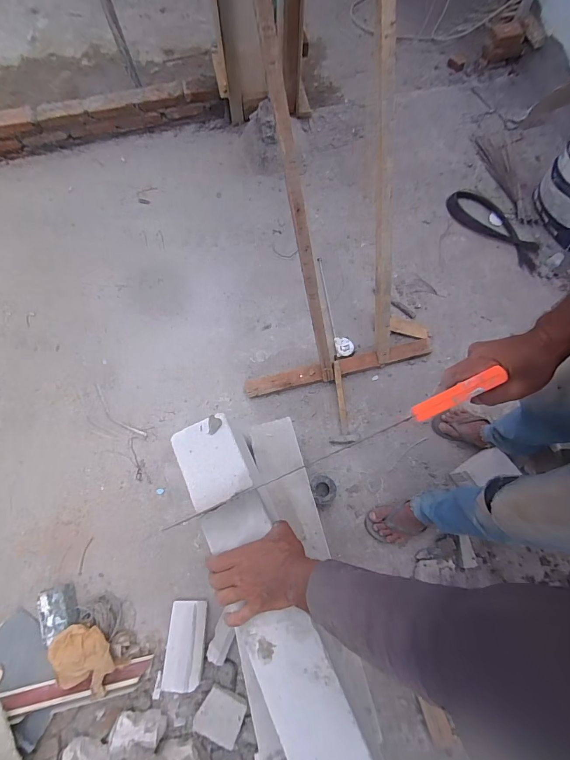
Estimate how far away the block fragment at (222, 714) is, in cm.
90.5
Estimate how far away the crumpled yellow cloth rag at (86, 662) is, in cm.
91.9
